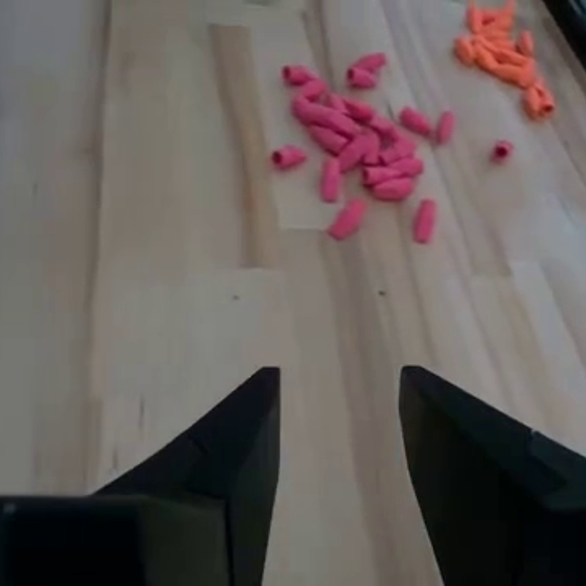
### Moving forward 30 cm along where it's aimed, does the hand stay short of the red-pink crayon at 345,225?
No.

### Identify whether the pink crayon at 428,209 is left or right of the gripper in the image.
Right.

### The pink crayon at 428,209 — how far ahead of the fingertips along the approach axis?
Approximately 21.4 cm.

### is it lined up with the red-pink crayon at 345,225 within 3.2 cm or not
Yes.

